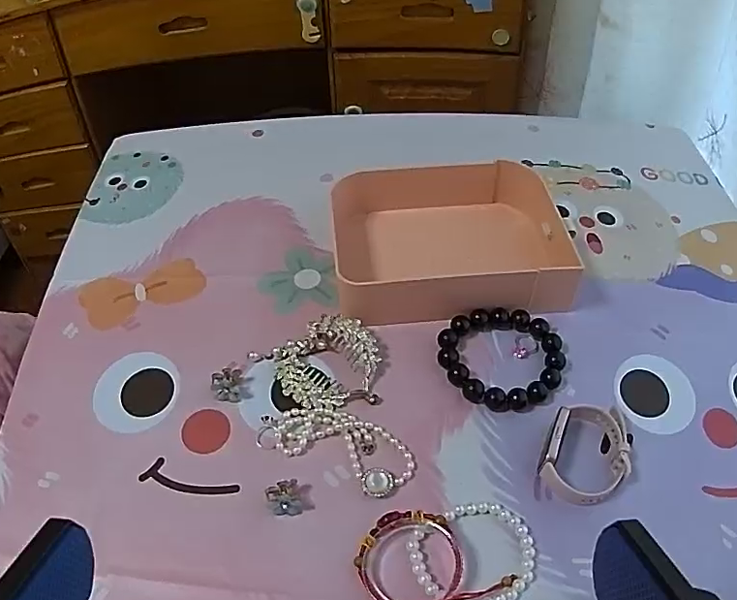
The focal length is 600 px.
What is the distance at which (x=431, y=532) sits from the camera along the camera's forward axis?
33.3cm

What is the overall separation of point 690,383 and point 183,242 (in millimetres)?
432

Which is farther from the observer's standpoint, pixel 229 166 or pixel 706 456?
pixel 229 166

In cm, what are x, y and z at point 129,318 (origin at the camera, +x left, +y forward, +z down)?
(19.0, 44.9, 1.2)

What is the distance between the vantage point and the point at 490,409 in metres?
0.389

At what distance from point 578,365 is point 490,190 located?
0.181 metres

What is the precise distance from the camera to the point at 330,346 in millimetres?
423

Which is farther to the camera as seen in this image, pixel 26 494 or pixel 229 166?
pixel 229 166

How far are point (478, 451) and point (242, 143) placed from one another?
0.402 m

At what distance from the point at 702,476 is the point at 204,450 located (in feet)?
1.114

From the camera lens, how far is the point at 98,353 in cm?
42.8

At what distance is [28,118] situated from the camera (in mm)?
1035

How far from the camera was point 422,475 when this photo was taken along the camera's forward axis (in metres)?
0.360

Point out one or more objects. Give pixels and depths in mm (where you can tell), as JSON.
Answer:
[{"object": "wooden desk", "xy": [225, 20], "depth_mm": 923}, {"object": "red cord bracelet", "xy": [409, 568]}, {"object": "empty orange box", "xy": [457, 238], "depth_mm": 495}, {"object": "pale strap", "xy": [588, 457], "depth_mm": 364}, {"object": "white pearl bracelet", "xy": [476, 558]}, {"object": "black bead bracelet", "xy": [501, 360]}]

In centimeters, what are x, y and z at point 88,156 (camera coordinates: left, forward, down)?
(57.5, 112.1, -31.0)

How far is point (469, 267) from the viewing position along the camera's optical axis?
47.4cm

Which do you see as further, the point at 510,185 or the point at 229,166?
the point at 229,166

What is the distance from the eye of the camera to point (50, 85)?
0.985 metres
